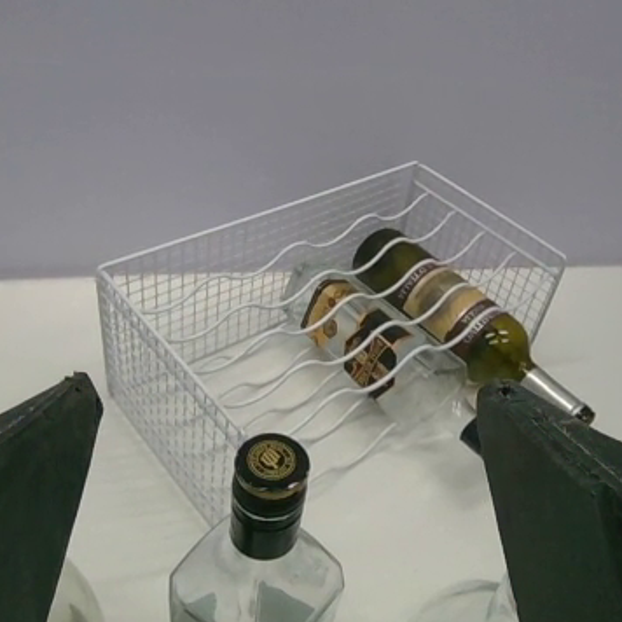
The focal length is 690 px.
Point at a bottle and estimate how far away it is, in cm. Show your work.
Position in the image: (257, 587)
Edges: (172, 577), (341, 577)
Apparent size = 341 - 172 = 169 px
Real size ≈ 7.7 cm
Distance from the camera = focal length × real size / apparent size = 690 × 7.7 / 169 = 31.4 cm
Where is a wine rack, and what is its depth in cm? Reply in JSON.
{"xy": [212, 366], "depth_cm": 66.9}
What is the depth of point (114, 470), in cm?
57.0
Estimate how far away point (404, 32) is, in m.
0.646
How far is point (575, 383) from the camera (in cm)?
72.1
